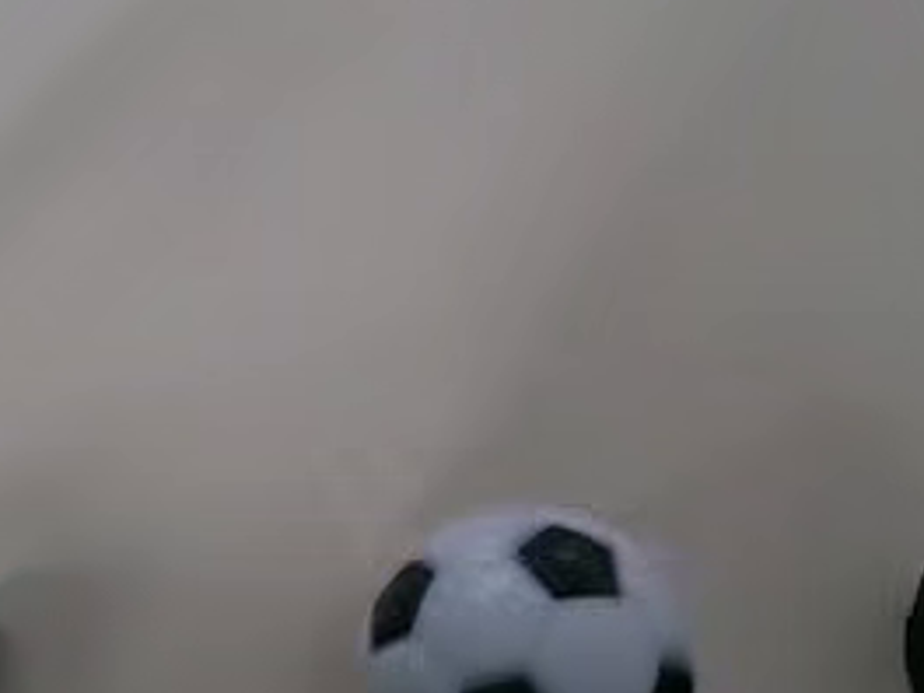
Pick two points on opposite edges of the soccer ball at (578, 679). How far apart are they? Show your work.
True span ≈ 2.1 cm
Endpoints: (369, 679), (694, 679)
Span in the image = 694 - 369 = 325 px
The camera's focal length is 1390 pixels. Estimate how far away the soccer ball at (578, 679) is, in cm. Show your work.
Distance from the camera = focal length * true span / span in the image = 1390 * 2.1 / 325 = 9.0 cm
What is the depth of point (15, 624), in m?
0.104
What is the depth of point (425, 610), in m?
0.089
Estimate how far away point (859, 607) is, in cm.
10.2
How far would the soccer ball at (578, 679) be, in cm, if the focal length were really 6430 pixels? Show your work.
Distance from the camera = focal length * true span / span in the image = 6430 * 2.1 / 325 = 41.5 cm
